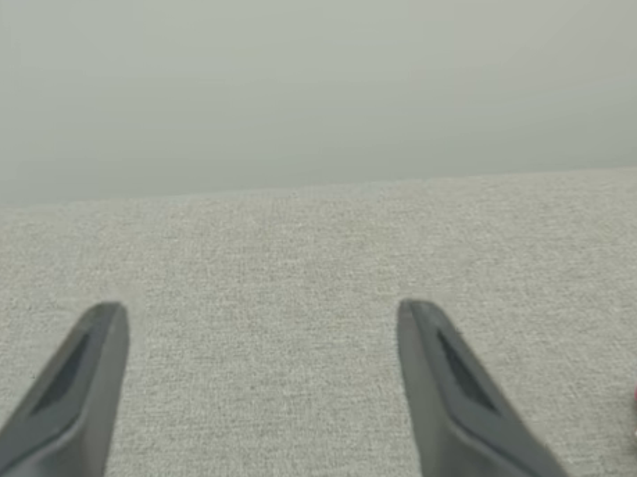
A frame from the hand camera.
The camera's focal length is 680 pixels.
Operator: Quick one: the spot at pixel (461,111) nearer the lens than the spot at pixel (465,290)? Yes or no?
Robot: No
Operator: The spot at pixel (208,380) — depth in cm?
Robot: 29.0 centimeters
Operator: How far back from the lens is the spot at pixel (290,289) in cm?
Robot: 34.8 centimeters
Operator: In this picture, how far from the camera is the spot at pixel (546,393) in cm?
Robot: 28.2 centimeters
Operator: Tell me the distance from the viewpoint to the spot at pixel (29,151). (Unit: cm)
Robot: 70.8 centimeters
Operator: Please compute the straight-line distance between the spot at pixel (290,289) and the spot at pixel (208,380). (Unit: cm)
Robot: 7.6 centimeters
